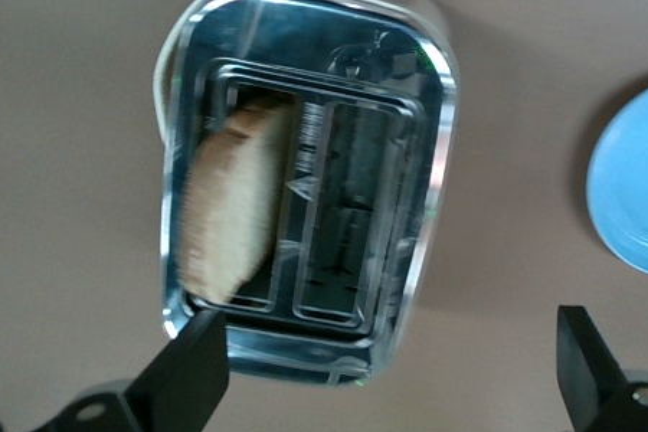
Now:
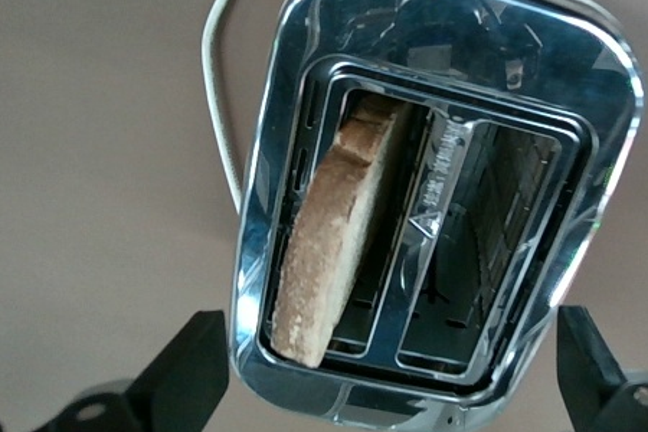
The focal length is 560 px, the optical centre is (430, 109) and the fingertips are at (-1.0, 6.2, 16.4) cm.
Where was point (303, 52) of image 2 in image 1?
[198, 58]
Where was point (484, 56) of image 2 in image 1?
[331, 54]
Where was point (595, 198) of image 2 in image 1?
[430, 158]
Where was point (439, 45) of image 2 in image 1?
[297, 47]
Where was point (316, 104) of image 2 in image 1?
[210, 97]
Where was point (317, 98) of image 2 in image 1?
[211, 92]
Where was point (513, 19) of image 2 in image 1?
[350, 26]
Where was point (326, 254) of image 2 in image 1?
[211, 198]
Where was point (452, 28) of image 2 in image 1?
[305, 34]
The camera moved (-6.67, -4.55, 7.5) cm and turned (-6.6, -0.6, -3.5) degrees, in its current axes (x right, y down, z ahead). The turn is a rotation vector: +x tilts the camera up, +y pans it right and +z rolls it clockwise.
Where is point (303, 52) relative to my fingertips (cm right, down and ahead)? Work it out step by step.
In image 1: (198, 58)
Lens distortion: small
With the camera's turn undone = (198, 58) rotated by (6.6, 0.6, 3.5) degrees = (206, -22)
Parallax in x = 206 − 303 = -97 px
Pixels from centre = 206 − 430 = -224 px
Depth = (focal length × move right − pixels from centre × move ahead) / parallax = (560 × (-6.67) − (-224) × 7.5) / (-97) = (-3735.2 − (-1680)) / (-97) = -2055.2 / (-97) = 21.2 cm
Right of the camera = (x − centre x) × depth / focal length = (303 − 430) × 21.2 / 560 = -4.8 cm
Down from the camera = (y − centre y) × depth / focal length = (52 − 109) × 21.2 / 560 = -2.2 cm
Offset = (right, down, depth) − fingertips = (-4.8, -2.2, 21.2) − (-1.0, 6.2, 16.4) = (-3.8, -8.4, 4.8) cm
Between the fingers? no
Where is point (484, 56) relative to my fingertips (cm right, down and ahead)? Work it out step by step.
In image 1: (331, 54)
Lens distortion: small
With the camera's turn undone = (331, 54) rotated by (6.6, 0.6, 3.5) degrees = (341, -18)
Parallax in x = 341 − 484 = -143 px
Pixels from centre = 341 − 430 = -89 px
Depth = (focal length × move right − pixels from centre × move ahead) / parallax = (560 × (-6.67) − (-89) × 7.5) / (-143) = (-3735.2 − (-667.5)) / (-143) = -3067.7 / (-143) = 21.5 cm
Right of the camera = (x − centre x) × depth / focal length = (484 − 430) × 21.5 / 560 = 2.1 cm
Down from the camera = (y − centre y) × depth / focal length = (56 − 109) × 21.5 / 560 = -2.0 cm
Offset = (right, down, depth) − fingertips = (2.1, -2.0, 21.5) − (-1.0, 6.2, 16.4) = (3.1, -8.2, 5.1) cm
Between the fingers? no
